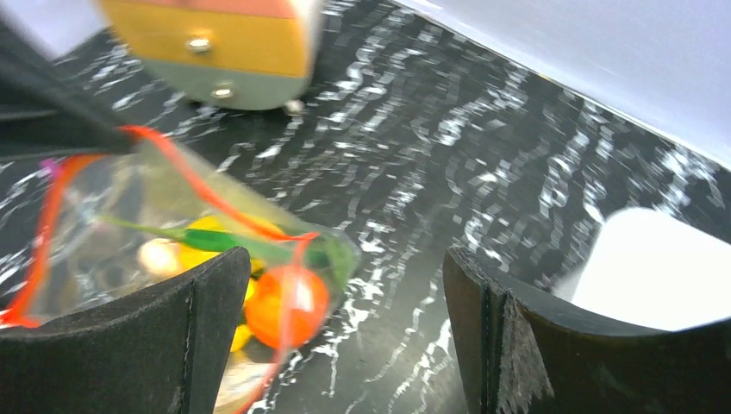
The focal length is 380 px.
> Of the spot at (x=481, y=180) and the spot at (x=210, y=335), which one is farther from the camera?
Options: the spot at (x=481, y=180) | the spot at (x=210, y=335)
the spot at (x=481, y=180)
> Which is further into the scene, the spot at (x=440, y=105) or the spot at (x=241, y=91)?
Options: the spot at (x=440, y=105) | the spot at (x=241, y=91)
the spot at (x=440, y=105)
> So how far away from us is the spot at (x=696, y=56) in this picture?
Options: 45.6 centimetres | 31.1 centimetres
45.6 centimetres
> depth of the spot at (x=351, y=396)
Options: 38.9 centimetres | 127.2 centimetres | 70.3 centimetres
38.9 centimetres
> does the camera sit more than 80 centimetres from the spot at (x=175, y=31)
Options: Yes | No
No
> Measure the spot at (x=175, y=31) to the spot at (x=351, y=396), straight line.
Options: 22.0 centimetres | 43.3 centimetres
43.3 centimetres
